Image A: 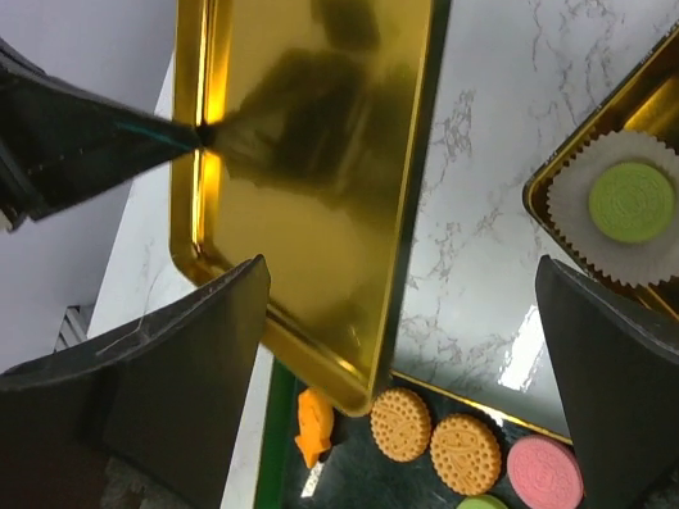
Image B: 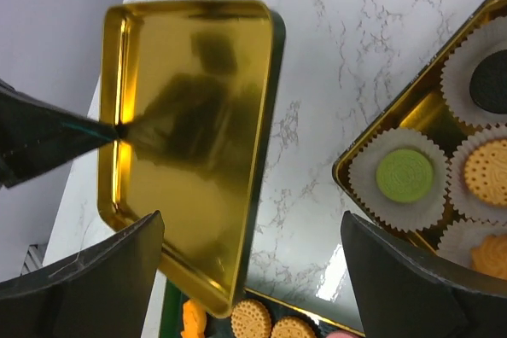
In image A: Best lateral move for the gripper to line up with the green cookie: right.
